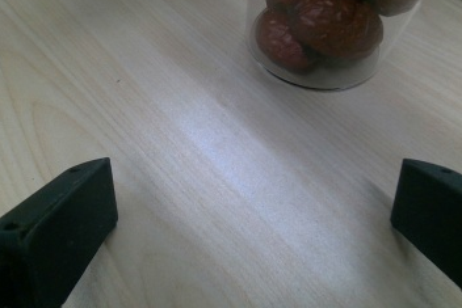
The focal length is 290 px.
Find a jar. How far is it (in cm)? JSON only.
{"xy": [323, 36], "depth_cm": 10.1}
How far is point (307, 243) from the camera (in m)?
0.093
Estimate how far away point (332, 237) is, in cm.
9.4
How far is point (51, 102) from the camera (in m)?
0.119
